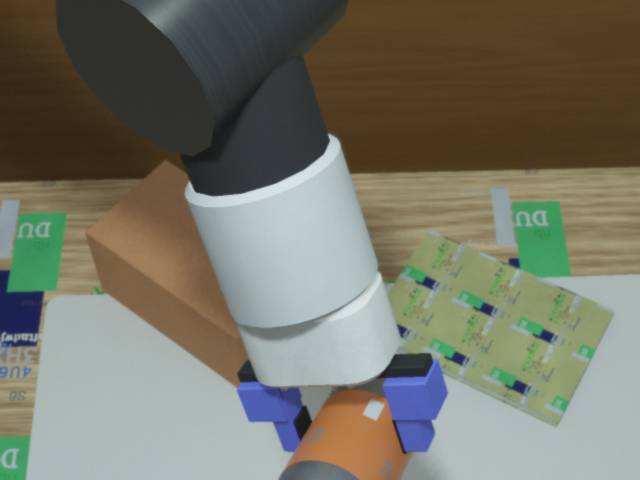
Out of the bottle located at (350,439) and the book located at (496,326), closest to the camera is the bottle.
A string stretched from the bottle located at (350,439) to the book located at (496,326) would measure 469 mm.
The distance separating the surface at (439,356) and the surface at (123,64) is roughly 565 mm.
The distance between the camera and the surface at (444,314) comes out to 1007 mm.
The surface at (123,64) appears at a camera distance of 472 mm.
